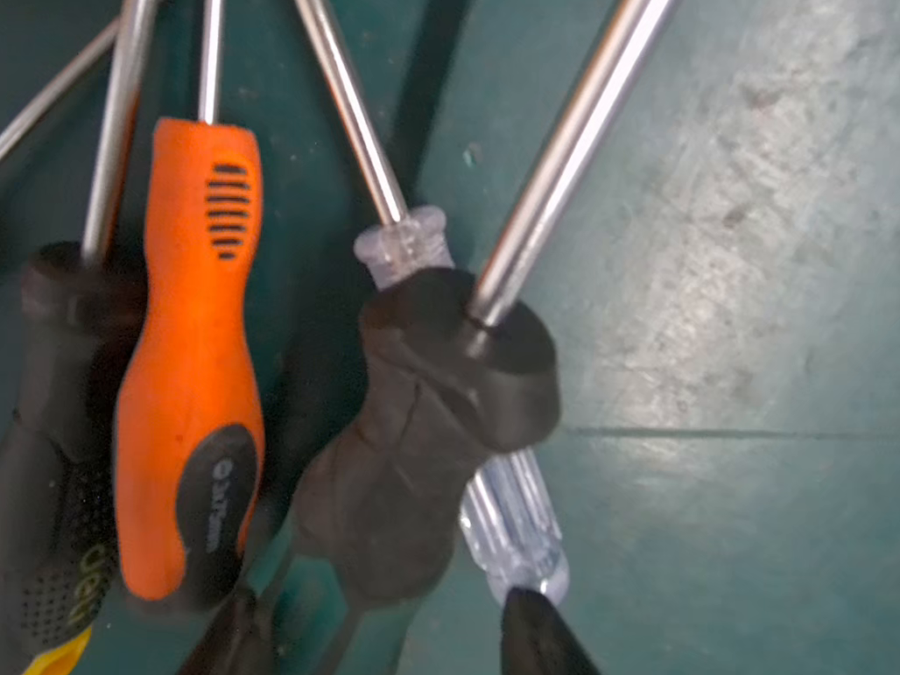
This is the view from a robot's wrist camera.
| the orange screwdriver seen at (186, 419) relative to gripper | left: 3 centimetres, up: 3 centimetres, forward: 1 centimetre |
